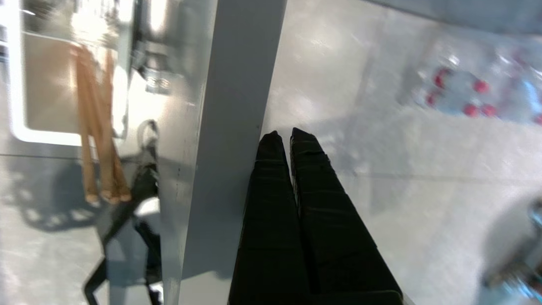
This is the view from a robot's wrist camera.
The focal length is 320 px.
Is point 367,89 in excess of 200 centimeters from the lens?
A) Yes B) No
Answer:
B
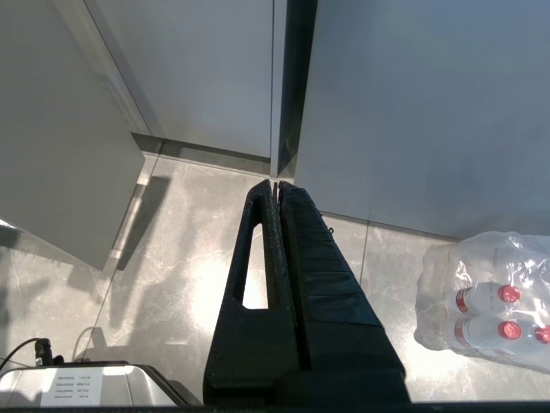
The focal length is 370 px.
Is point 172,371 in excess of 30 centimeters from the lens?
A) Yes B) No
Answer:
A
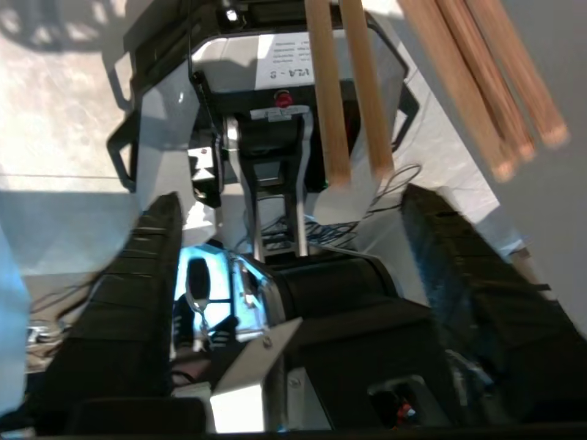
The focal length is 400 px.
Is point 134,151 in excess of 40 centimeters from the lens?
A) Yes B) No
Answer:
A
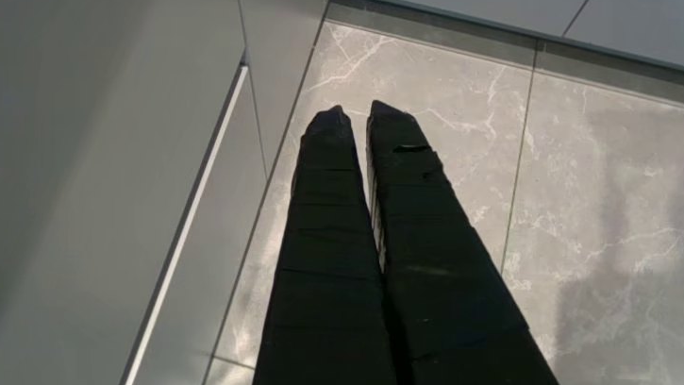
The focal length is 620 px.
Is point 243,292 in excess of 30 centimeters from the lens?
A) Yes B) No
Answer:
A
